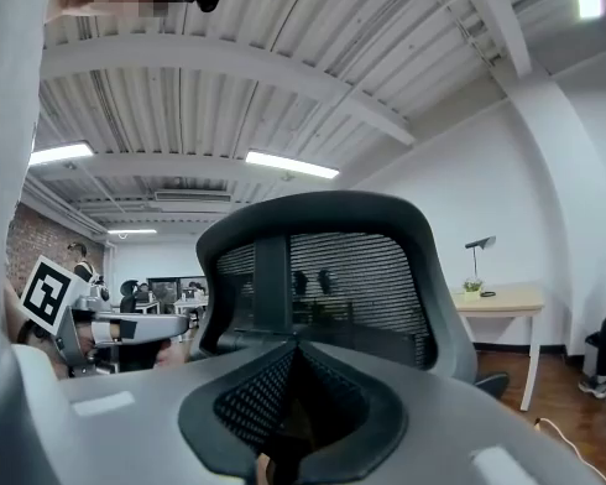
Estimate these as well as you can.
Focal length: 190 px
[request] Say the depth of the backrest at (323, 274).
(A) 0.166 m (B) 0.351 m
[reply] A
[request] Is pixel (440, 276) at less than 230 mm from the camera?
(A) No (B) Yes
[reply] B
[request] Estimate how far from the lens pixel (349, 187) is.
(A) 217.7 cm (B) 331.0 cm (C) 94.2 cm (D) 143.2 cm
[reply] B
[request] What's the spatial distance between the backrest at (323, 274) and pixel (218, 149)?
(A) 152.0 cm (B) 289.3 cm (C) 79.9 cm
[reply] B
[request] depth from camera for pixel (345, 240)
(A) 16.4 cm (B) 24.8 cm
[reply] A
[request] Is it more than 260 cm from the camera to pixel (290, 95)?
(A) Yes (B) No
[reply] B
